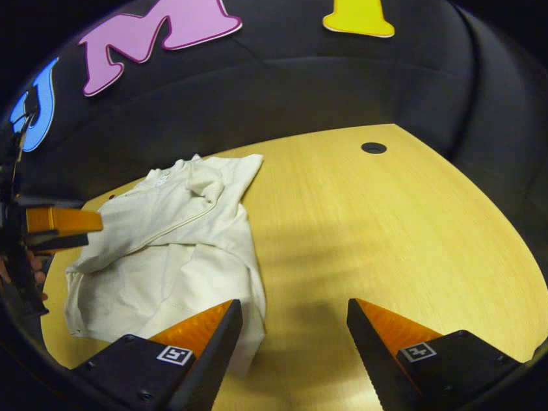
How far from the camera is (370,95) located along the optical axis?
39.5 centimetres

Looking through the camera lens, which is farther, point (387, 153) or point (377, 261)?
point (387, 153)

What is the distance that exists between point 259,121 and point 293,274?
39.0 cm

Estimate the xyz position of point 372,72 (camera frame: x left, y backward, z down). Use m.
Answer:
(-0.214, -0.339, -0.346)

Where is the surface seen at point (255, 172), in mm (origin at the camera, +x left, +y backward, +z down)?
(35, -395, -72)

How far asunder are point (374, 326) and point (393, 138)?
45.8 centimetres

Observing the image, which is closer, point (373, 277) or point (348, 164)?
point (373, 277)

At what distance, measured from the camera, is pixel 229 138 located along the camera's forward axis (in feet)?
1.598

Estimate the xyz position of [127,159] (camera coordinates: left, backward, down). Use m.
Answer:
(0.415, -0.467, -0.153)

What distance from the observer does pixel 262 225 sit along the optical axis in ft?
0.976

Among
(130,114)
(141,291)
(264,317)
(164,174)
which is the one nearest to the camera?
(264,317)

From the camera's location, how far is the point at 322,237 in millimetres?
255

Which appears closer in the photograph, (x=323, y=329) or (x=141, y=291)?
(x=323, y=329)

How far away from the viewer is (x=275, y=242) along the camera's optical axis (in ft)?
0.883

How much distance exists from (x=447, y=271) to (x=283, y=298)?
0.194m

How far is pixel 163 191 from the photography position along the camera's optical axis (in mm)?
416

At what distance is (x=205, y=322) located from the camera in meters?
0.104

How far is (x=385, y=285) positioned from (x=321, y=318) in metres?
0.078

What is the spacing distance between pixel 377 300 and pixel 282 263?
0.397ft

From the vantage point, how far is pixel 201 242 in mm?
275

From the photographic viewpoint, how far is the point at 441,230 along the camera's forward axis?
0.673 ft

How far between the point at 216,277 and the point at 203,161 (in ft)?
1.070

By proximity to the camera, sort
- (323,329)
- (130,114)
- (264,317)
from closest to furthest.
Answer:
(323,329) < (264,317) < (130,114)
